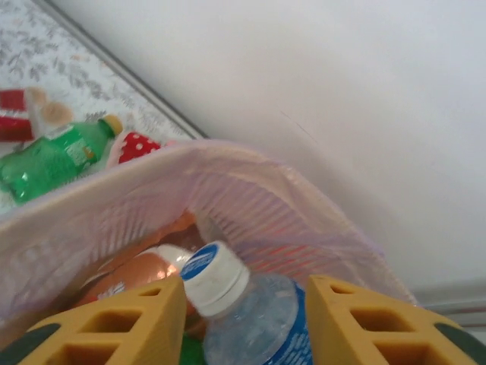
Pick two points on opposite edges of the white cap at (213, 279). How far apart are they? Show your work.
Actual size ≈ 3.0 cm
Opposite edges: (192, 256), (234, 302)
Size in pixels = √((234 - 192)² + (302 - 256)²) = 62 px
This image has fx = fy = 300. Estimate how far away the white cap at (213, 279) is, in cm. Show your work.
Distance = focal length · actual size / size in pixels = 300 · 3.0 / 62 = 14.5 cm
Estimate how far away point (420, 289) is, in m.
0.55
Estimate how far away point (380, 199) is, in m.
0.47
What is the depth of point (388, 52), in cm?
33.0
